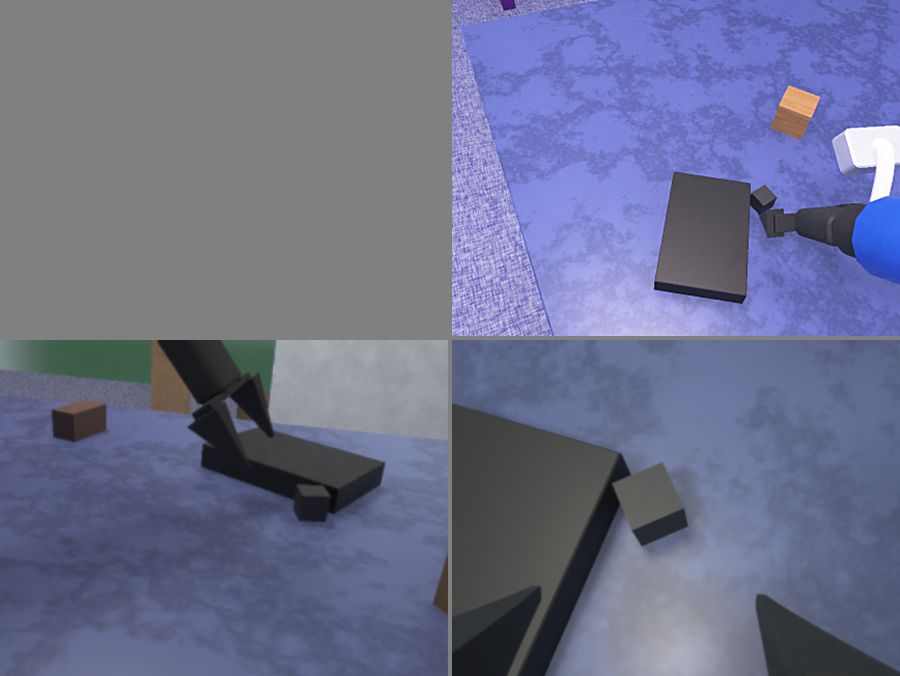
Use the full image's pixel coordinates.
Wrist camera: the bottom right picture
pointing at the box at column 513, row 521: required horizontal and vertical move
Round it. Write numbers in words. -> left by six centimetres and up by one centimetre
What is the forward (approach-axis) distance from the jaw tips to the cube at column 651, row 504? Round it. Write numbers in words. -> five centimetres
